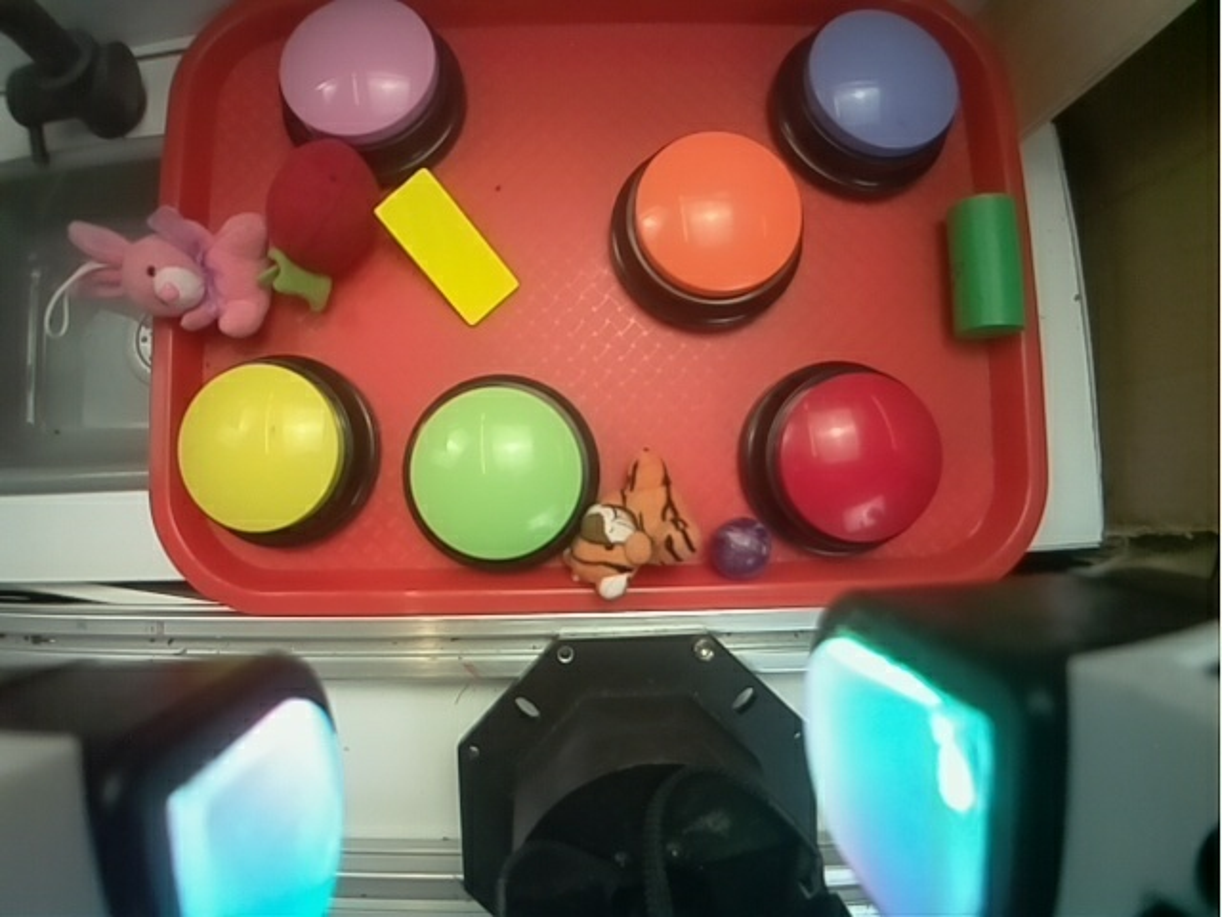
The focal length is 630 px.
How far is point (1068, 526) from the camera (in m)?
0.303
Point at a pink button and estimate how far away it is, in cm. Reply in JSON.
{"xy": [365, 73], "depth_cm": 26.1}
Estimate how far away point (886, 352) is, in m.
0.300
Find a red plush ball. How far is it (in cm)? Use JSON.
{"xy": [321, 203], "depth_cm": 25.5}
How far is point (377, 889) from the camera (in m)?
0.276
